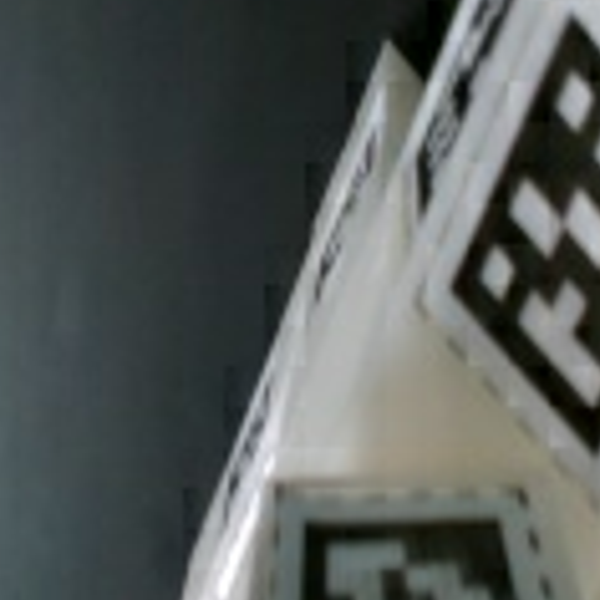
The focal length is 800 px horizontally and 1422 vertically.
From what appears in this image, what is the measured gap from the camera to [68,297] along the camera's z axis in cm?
20.2

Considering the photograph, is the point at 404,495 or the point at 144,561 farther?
the point at 144,561

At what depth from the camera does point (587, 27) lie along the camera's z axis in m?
0.080

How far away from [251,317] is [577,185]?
0.122 m

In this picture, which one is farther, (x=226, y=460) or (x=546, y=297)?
(x=226, y=460)

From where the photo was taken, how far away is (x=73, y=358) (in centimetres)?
20.5

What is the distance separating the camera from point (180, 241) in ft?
0.641

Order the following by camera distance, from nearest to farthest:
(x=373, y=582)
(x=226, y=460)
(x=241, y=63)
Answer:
1. (x=373, y=582)
2. (x=241, y=63)
3. (x=226, y=460)

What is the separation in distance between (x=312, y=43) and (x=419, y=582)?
120 mm

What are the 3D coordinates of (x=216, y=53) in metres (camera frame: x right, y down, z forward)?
(-0.019, -0.032, 0.185)

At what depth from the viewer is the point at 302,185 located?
0.621 ft

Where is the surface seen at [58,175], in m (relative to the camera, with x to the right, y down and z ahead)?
(-0.057, -0.017, 0.196)

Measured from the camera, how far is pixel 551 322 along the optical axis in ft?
0.283

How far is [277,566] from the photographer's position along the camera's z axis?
75mm

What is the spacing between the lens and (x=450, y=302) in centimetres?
8.7

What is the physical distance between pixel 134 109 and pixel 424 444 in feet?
0.385

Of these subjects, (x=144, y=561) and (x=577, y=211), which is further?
(x=144, y=561)

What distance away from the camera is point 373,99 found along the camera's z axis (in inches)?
6.74

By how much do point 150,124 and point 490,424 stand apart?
120 mm

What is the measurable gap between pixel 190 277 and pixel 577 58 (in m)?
0.129

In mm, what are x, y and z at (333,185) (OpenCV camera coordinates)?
(8, -15, 183)

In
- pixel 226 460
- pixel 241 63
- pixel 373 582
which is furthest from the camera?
pixel 226 460
